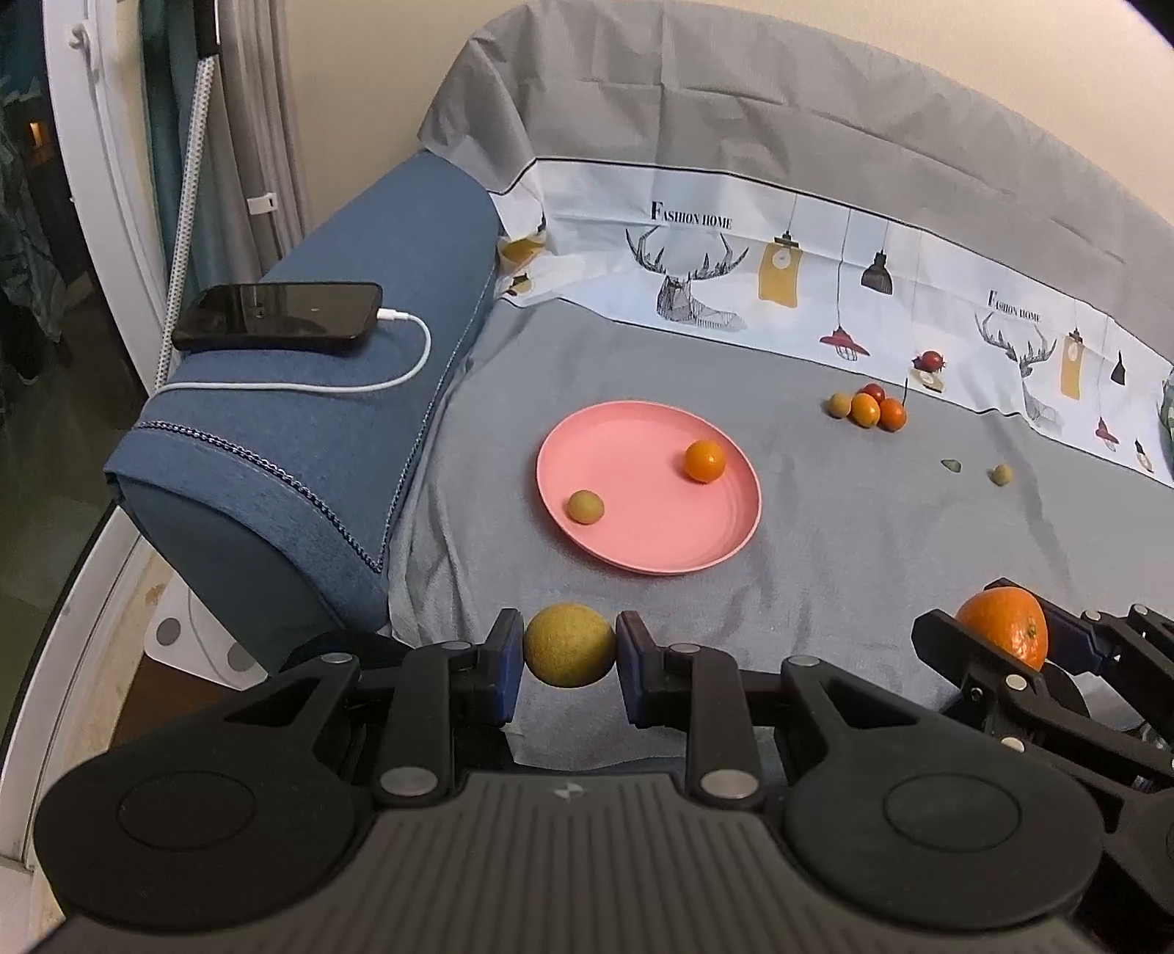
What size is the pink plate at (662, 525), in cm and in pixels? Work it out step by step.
Real size ≈ 20.0 cm
Edge pixels: (538, 454), (759, 520)
Apparent size = √((759 - 538)² + (520 - 454)²) = 231 px
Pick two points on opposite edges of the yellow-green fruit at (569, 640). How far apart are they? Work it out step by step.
Real size ≈ 2.1 cm
Edge pixels: (569, 603), (569, 687)
Apparent size = 687 - 603 = 84 px
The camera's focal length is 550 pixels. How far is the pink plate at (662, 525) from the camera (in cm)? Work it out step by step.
Depth = focal length × real size / apparent size = 550 × 20.0 / 231 = 47.6 cm
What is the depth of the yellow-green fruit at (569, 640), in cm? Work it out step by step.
Depth = focal length × real size / apparent size = 550 × 2.1 / 84 = 13.8 cm
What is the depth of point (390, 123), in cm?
81.6
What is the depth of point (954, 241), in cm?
66.3
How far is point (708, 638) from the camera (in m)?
0.397
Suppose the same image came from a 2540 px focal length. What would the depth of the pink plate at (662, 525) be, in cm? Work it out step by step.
Depth = focal length × real size / apparent size = 2540 × 20.0 / 231 = 219.9 cm
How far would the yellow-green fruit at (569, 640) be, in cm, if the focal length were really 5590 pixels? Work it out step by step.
Depth = focal length × real size / apparent size = 5590 × 2.1 / 84 = 139.8 cm
